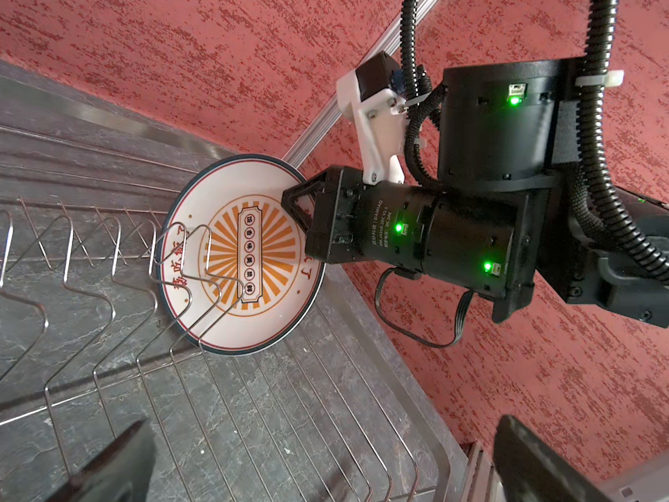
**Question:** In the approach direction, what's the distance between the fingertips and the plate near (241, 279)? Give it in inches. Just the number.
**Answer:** 8.7

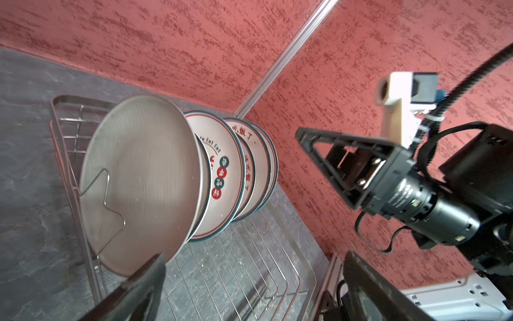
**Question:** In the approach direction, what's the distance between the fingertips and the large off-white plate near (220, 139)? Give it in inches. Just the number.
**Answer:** 8.5

